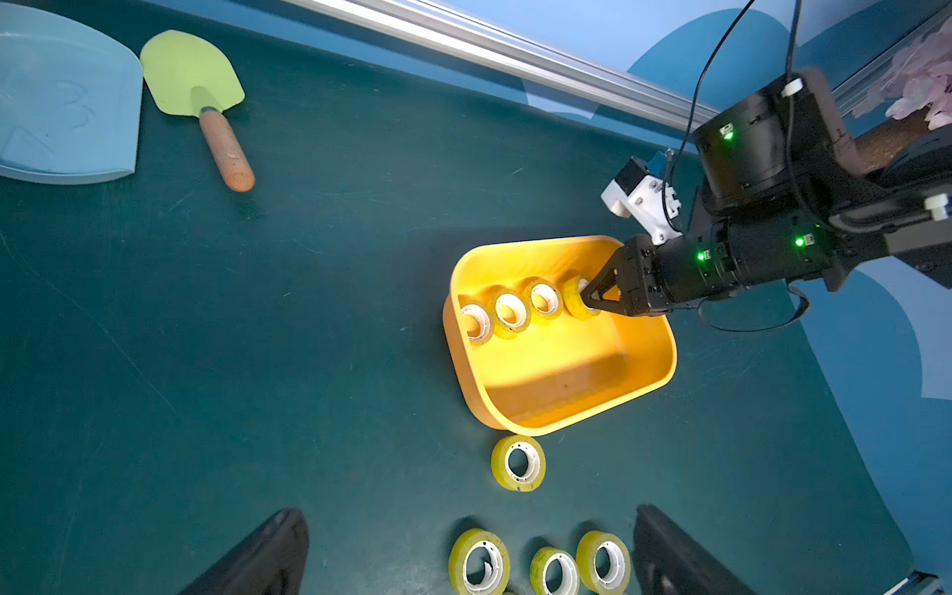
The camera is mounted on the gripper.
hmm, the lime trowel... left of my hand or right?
Left.
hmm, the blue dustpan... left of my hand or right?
Left.
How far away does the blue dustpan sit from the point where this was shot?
About 264 millimeters.
